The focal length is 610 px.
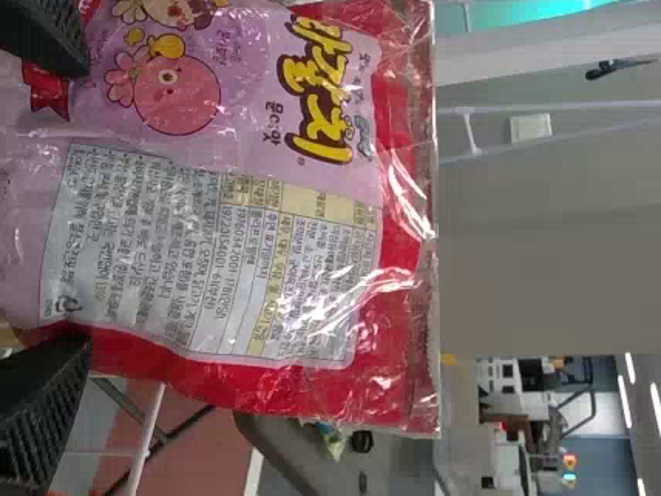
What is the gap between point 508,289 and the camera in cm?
191.7

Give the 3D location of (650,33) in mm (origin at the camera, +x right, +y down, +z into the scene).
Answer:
(128, -86, 238)

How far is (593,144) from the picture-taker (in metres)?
1.65

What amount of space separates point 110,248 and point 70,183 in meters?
0.02

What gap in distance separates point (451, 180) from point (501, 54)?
1513mm

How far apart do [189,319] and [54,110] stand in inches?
2.74

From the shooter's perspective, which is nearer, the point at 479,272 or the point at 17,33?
the point at 17,33

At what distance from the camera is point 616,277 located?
1.78 metres

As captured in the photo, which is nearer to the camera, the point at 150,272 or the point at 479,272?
the point at 150,272

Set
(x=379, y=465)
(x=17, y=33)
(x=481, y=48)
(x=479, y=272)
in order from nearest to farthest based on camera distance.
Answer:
(x=17, y=33) < (x=481, y=48) < (x=379, y=465) < (x=479, y=272)

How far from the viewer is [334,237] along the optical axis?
0.19 m

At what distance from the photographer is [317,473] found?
3.462 ft

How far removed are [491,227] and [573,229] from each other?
0.22 m

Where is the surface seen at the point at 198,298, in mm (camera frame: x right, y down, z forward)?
(-36, 14, 168)

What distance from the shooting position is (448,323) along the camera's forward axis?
6.971 feet

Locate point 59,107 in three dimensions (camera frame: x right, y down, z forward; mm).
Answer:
(-76, -40, 167)

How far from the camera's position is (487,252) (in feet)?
5.93

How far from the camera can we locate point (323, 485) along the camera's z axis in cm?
107.5

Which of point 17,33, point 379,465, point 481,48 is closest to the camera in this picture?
point 17,33

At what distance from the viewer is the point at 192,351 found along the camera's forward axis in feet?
0.57

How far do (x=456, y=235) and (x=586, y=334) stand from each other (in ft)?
2.05

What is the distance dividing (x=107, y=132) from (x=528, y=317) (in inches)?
78.39

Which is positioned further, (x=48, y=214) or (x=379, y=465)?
(x=379, y=465)
